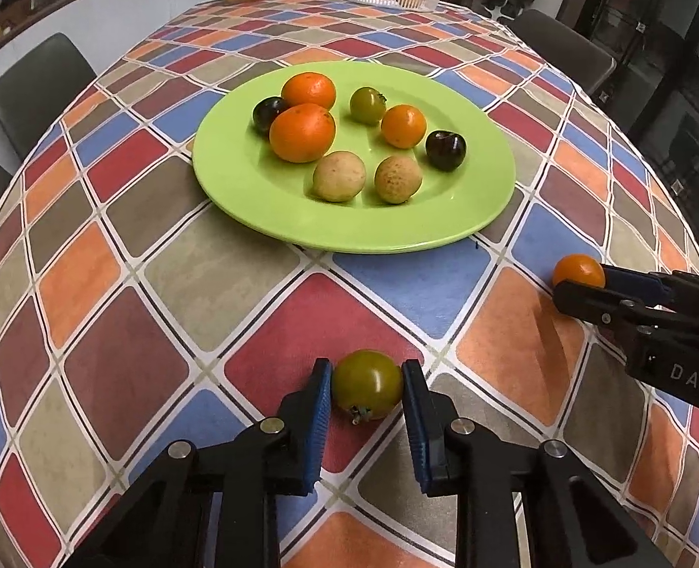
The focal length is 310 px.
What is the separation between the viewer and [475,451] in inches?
2.51

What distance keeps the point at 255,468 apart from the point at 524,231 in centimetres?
19.6

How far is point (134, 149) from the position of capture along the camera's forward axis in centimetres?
19.7

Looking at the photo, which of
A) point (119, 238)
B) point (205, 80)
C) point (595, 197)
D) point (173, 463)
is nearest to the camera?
point (173, 463)

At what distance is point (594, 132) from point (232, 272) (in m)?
0.467

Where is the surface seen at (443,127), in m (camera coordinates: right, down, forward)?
(0.072, -0.122, 0.213)

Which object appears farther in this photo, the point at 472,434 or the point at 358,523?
the point at 358,523

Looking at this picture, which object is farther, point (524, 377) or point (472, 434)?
point (524, 377)

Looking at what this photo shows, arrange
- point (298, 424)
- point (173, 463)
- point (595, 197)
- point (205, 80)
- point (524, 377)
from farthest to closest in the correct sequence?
point (205, 80)
point (595, 197)
point (524, 377)
point (298, 424)
point (173, 463)

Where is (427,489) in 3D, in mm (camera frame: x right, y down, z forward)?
(19, 51, 63)

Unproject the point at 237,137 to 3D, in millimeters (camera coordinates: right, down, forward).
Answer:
(-75, -98, 183)

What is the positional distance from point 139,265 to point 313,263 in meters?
0.101

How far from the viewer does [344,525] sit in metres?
0.098

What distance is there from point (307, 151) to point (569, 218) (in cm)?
19.4

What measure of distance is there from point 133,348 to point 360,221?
131mm

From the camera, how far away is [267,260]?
15.4 centimetres

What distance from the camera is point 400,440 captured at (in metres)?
0.117

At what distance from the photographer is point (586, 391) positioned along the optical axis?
12.9 cm

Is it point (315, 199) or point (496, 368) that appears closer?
point (496, 368)

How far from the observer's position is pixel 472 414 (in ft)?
0.405

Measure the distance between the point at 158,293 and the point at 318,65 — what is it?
0.760ft

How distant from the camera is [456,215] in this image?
155 millimetres

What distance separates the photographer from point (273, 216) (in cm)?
14.5
